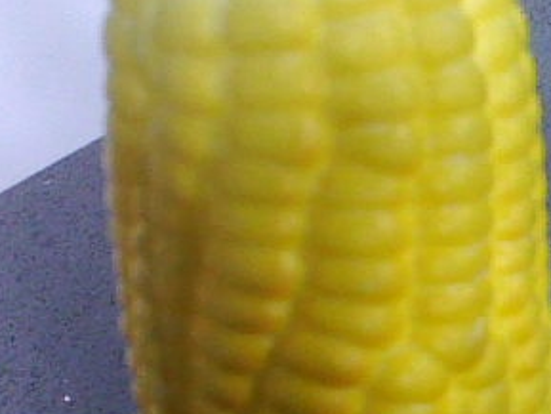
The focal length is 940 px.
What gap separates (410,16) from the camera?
0.080m

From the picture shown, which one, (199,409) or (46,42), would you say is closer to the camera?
(199,409)

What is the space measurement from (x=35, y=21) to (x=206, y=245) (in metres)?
0.473

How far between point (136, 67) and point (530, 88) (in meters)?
0.037

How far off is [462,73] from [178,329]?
0.036m

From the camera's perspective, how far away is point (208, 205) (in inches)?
3.31

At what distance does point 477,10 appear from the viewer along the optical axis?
83mm

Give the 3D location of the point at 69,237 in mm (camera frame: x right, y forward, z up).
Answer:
(-119, 560, -18)

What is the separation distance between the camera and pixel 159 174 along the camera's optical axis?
8.7 centimetres

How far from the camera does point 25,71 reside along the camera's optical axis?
0.550 metres

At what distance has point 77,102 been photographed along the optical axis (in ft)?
1.906

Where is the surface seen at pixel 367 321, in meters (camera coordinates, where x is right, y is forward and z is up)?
(0.008, 0.083, -0.010)

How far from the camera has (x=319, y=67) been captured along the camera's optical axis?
79 millimetres

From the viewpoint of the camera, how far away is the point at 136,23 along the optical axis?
8.6 cm

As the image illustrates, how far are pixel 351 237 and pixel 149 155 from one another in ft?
0.066

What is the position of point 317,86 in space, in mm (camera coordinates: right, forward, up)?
(4, 80, 10)

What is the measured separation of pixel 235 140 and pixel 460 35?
22 mm

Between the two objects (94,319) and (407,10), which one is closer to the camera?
(407,10)

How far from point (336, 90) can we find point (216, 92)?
1.0 cm

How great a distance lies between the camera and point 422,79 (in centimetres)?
8.0

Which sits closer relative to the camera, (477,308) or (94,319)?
(477,308)
